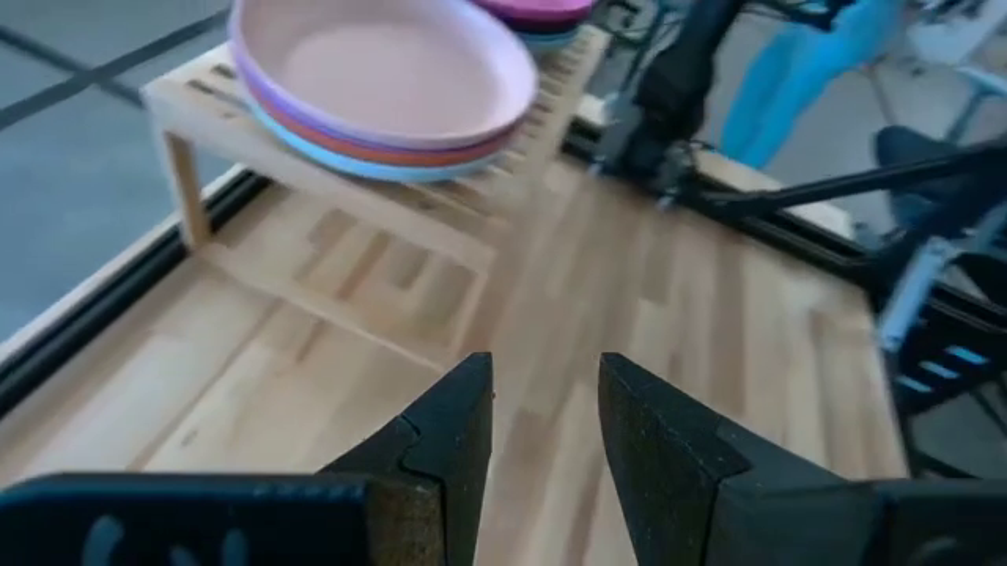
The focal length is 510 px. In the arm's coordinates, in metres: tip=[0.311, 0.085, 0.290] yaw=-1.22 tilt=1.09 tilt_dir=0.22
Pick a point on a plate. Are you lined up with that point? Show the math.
Plate: pixel (403, 73)
Going straight down, the gripper lands: below the image
Gap right in the image ~ -0.064 m
Gap up in the image ~ 0.297 m
Image right, in the arm's axes = (cos(yaw), sin(yaw)) = (cos(-1.22), sin(-1.22)) = (0.344, -0.939)
Image up, in the arm's axes = (-sin(yaw), cos(yaw)) = (0.939, 0.344)
Move = gap right * image right + gap up * image up = -0.064 * (0.344, -0.939) + 0.297 * (0.939, 0.344) = (0.257, 0.162) m
New position = tip + move = (0.311, 0.085) + (0.257, 0.162) = (0.568, 0.247) m
Length of the move = sqrt(0.257**2 + 0.162**2) = 0.304 m
Lined up (within 0.02 m)? 0.304 >= 0.02, so no
